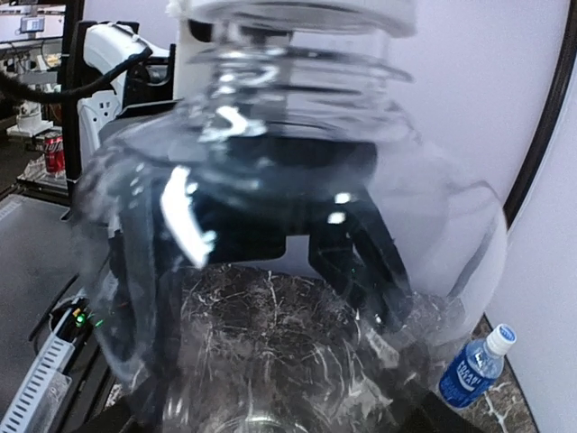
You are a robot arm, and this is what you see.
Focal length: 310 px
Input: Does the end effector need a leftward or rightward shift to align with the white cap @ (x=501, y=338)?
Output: right
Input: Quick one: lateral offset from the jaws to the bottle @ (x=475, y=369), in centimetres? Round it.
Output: 22cm to the right
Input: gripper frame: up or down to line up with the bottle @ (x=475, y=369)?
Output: down
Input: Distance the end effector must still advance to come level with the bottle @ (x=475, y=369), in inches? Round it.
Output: 4in
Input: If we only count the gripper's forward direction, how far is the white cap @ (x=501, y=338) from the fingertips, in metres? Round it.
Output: 0.12m
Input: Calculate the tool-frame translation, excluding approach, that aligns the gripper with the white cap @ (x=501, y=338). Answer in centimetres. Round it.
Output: 24cm to the right and 14cm down
